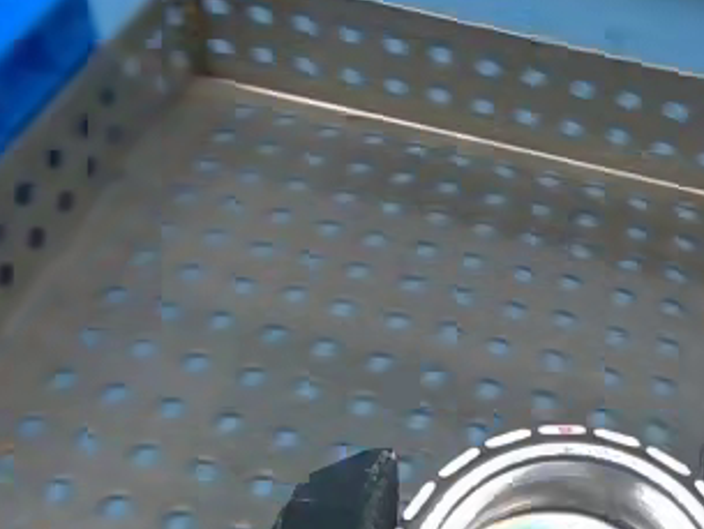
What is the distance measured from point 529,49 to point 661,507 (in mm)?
230

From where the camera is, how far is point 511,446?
0.089m

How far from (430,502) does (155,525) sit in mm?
150

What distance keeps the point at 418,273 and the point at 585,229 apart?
0.059 meters

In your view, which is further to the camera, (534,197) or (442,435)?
(534,197)

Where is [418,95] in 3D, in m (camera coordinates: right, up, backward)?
(0.023, 0.056, -0.314)

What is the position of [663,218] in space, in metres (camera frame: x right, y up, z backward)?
(0.105, 0.016, -0.303)

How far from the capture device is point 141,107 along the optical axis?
12.18 inches

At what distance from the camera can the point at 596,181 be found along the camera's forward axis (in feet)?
1.043

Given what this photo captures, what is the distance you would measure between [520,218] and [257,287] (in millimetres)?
89

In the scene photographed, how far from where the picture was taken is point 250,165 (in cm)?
31.1

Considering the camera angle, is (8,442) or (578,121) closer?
(8,442)

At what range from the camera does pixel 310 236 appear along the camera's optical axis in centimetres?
29.2

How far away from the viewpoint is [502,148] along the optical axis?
1.058 feet

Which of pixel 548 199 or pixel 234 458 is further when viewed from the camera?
pixel 548 199

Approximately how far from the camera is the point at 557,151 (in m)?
0.311

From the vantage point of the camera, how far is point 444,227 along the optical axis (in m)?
0.298

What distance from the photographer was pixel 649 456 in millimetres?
87

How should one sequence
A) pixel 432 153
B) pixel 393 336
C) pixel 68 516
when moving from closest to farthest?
1. pixel 68 516
2. pixel 393 336
3. pixel 432 153

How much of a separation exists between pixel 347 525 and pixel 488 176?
240 mm

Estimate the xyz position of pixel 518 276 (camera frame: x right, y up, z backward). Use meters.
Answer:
(0.052, -0.004, -0.285)

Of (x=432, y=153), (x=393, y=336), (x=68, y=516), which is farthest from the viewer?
(x=432, y=153)
